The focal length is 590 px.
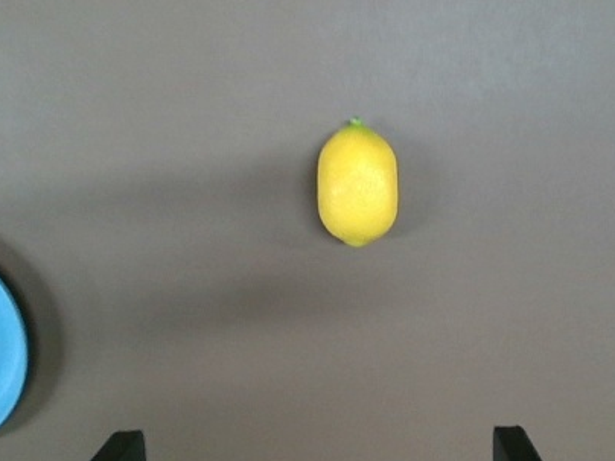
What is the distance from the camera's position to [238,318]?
1.623 ft

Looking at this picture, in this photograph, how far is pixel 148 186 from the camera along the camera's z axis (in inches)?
18.85

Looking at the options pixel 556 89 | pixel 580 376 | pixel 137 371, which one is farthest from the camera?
pixel 137 371

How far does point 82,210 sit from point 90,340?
110 mm

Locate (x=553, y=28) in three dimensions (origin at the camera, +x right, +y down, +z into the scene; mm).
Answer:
(184, -152, 423)

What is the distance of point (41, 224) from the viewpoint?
0.494m

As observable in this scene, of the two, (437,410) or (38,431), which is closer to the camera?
(437,410)

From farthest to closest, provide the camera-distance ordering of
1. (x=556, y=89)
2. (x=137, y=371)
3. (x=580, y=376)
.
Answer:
(x=137, y=371) > (x=580, y=376) > (x=556, y=89)

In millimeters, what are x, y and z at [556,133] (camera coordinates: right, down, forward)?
(192, -75, 438)

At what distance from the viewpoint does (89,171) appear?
48.1cm

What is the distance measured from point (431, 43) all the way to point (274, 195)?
16.8cm

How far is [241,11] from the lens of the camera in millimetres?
444

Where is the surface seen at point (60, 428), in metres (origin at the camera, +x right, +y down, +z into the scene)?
(-0.213, 0.172, 0.531)

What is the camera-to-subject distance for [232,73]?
45.4 centimetres

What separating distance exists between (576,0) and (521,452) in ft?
1.290

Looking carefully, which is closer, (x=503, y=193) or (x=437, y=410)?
(x=503, y=193)

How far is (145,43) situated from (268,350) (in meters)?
0.262

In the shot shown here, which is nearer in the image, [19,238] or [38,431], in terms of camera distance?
[19,238]

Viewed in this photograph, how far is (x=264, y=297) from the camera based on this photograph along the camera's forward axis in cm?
48.9

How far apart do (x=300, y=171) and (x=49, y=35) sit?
0.709 feet

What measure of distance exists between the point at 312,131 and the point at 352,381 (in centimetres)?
21.0

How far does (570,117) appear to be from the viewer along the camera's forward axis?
1.426 feet

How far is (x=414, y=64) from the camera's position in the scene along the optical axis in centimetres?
43.9
